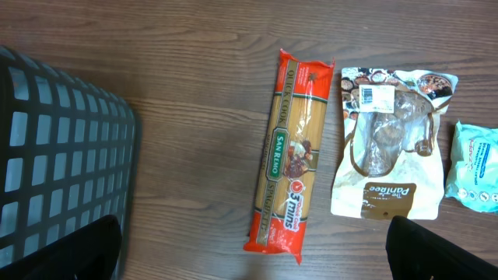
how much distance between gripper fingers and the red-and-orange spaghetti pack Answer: 0.28m.
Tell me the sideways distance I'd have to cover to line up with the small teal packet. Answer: Right: 0.32m.
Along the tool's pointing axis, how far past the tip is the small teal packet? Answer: 0.23m.
